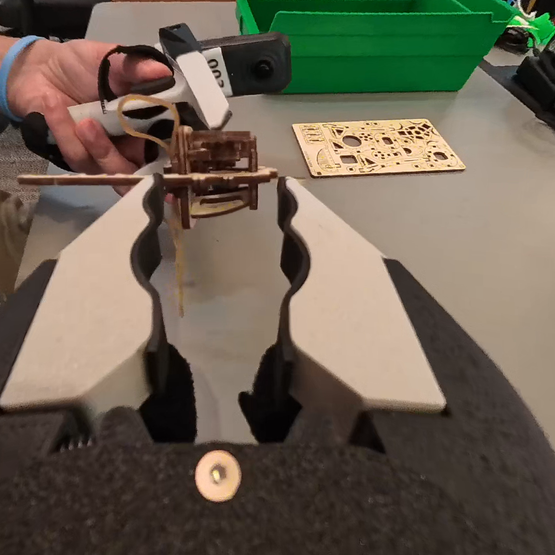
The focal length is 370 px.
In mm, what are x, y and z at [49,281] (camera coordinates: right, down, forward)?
(-53, 0, 81)

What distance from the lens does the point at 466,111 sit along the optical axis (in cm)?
47.9

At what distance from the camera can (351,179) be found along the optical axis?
1.242ft

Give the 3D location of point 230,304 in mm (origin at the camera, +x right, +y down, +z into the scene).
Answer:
(-37, 16, 282)

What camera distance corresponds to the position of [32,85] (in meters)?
0.231

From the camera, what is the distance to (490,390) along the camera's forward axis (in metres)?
0.074

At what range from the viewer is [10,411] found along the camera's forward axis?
60mm

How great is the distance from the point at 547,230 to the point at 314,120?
24.7cm

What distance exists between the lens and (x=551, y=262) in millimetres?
353

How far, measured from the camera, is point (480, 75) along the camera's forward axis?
0.542 metres

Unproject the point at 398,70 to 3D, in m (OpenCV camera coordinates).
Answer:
(0.147, -0.261, 0.454)

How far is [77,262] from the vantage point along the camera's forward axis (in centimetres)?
8.6

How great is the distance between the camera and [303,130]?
0.408 meters
